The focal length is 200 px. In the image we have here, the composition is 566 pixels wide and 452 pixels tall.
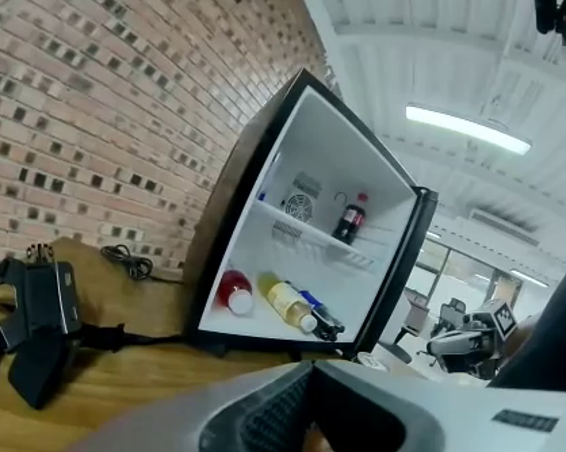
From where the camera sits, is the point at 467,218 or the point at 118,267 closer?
the point at 118,267

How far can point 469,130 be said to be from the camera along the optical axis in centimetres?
133.4

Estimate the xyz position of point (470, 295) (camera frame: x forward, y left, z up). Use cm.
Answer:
(269.2, -343.1, -118.3)

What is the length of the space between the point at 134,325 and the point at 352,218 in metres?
0.542

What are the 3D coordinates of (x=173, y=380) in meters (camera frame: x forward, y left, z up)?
(0.217, 0.156, -0.204)

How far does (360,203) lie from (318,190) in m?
0.129

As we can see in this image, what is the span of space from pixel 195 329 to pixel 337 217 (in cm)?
50.1

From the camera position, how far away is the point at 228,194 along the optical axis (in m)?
0.316

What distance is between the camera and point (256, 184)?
0.297m

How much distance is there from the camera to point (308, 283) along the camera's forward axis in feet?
2.019

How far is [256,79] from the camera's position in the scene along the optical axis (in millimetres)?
1159

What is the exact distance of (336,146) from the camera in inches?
17.51

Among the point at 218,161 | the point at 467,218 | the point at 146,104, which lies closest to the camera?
the point at 146,104

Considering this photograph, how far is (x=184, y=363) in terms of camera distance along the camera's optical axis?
0.258m

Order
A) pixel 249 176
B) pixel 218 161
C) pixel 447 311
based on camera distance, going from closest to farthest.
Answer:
1. pixel 249 176
2. pixel 218 161
3. pixel 447 311

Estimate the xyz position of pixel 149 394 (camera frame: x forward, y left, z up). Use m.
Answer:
(0.179, 0.172, -0.197)

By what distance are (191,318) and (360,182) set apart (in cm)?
52.0

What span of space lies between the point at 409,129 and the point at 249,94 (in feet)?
7.082

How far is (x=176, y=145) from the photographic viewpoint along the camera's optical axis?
3.182ft

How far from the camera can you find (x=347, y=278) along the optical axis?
1.794ft

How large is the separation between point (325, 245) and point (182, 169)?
85.2 centimetres

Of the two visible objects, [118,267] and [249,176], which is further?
[118,267]

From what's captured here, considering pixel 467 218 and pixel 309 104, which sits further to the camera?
pixel 467 218
